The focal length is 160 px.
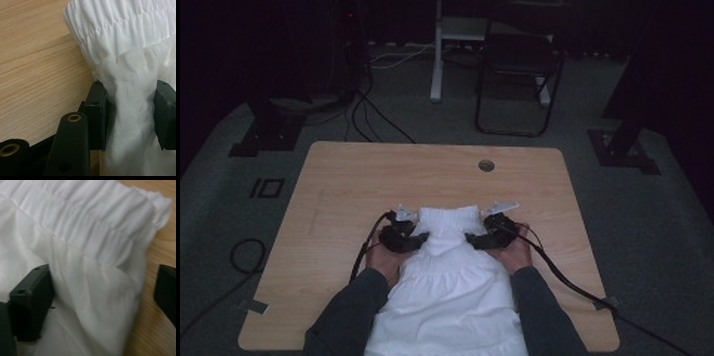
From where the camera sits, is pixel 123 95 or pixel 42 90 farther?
pixel 42 90

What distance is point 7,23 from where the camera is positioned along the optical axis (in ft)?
0.48

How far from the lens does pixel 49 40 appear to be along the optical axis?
13.9 cm

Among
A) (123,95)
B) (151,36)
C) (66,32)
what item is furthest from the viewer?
(66,32)

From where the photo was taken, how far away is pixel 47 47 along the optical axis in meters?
0.14

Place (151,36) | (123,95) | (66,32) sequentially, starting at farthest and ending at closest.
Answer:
(66,32) > (151,36) > (123,95)

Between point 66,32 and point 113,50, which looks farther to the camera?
point 66,32

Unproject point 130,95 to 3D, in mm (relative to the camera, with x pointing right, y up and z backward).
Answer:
(24, -4, -86)

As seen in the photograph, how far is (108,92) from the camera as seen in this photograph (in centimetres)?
9.0

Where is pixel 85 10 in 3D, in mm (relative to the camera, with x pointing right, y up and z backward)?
(-1, 48, -101)

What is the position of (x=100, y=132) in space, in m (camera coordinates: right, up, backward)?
(0.006, -0.021, -0.075)

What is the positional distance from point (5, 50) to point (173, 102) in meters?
0.13

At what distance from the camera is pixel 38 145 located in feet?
0.22

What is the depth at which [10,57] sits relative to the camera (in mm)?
131

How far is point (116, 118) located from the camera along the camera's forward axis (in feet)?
0.27

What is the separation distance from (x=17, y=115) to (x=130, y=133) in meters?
0.07

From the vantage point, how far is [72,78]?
0.12 metres

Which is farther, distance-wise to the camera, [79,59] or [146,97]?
[79,59]

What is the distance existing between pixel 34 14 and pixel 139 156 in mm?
147

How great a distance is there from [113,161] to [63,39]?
0.345 feet

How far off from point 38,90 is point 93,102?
2.18 inches

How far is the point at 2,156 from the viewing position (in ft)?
0.19

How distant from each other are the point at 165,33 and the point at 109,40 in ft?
0.17
